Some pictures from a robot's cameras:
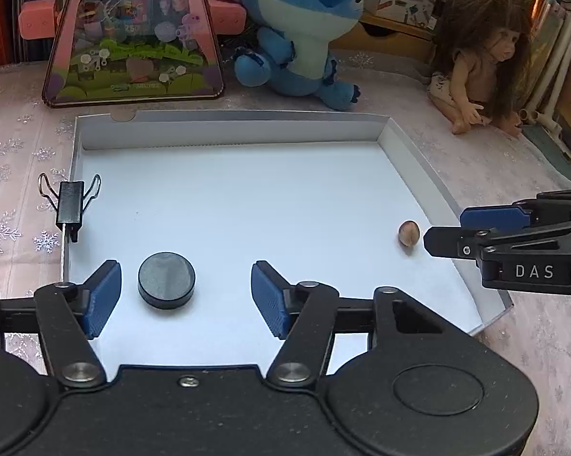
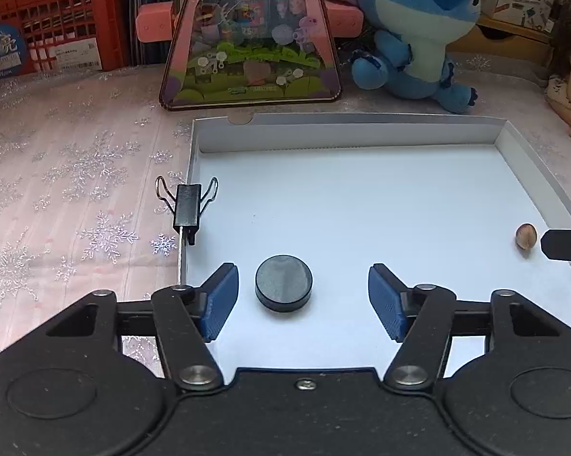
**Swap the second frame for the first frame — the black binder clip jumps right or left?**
Left

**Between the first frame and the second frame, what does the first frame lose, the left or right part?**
Left

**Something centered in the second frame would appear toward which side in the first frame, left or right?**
Left

